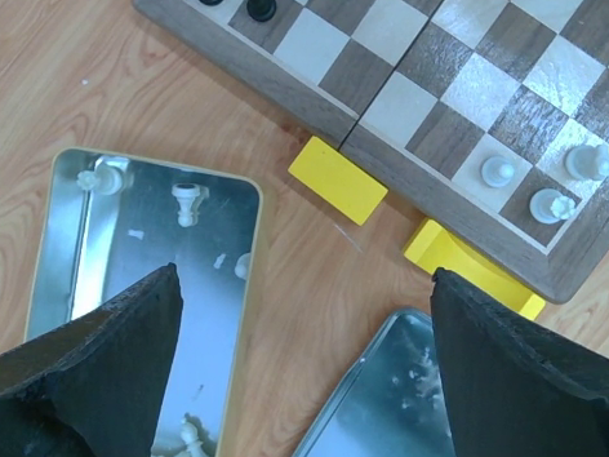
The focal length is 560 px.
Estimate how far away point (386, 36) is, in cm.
29.3
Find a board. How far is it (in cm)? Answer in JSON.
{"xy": [439, 49], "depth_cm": 29.0}
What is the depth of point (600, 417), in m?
0.06
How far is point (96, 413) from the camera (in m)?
0.09
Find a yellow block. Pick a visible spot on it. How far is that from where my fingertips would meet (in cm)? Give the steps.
Where the fingertips would meet: at (305, 279), depth: about 14.9 cm
Yellow block: at (321, 168), depth: about 30.0 cm
Forward = object depth - fingertip depth = 30.0 - 14.9 = 15.1 cm
Right of the fingertips: about 0.7 cm
Down from the fingertips: about -4.2 cm
Straight-line distance = sqrt(forward^2 + right^2 + down^2) = sqrt(15.1^2 + 0.7^2 + (-4.2)^2) = 15.7 cm
